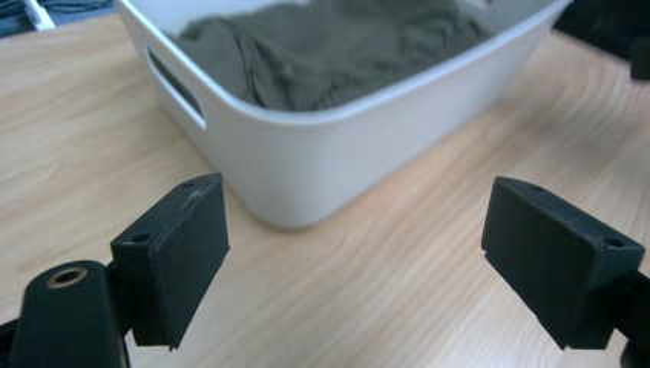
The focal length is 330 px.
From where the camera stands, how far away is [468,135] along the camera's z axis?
264 millimetres

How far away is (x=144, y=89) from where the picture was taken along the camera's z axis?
0.270 m

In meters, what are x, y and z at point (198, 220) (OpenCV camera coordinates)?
(-0.030, 0.009, 0.080)

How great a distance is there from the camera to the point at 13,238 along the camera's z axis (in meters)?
0.185

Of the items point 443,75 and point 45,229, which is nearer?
point 443,75

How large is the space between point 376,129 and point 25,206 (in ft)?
0.693

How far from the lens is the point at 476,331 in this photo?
0.172m

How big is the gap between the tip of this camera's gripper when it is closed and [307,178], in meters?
0.047

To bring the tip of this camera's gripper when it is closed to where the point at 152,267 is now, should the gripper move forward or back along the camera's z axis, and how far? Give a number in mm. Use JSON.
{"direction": "back", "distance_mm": 50}

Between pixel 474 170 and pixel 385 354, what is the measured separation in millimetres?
145

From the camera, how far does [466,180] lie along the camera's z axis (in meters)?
0.235

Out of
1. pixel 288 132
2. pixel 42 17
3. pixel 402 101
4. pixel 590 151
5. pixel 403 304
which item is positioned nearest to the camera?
pixel 288 132

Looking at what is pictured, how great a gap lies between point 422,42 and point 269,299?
23.0cm

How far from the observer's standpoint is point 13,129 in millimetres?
234

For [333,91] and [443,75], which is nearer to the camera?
[443,75]

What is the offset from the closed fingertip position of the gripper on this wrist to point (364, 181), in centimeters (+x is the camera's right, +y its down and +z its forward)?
(1.3, -0.9, 8.4)

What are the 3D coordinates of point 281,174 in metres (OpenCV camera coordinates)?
(-0.020, -0.005, 0.151)

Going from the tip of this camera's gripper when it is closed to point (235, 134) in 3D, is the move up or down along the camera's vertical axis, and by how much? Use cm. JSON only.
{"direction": "up", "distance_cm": 2.9}

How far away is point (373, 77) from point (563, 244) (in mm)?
180

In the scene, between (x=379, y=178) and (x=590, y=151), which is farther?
(x=590, y=151)

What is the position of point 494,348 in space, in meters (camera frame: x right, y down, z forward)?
(0.086, 0.083, 0.167)

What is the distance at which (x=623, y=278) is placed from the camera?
0.064 metres

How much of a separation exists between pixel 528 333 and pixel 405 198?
99 millimetres

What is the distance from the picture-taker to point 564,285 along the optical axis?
70 millimetres

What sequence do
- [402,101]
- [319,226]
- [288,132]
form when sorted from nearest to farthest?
[288,132] → [402,101] → [319,226]

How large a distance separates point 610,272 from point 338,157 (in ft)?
0.342

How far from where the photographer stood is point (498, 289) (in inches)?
7.35
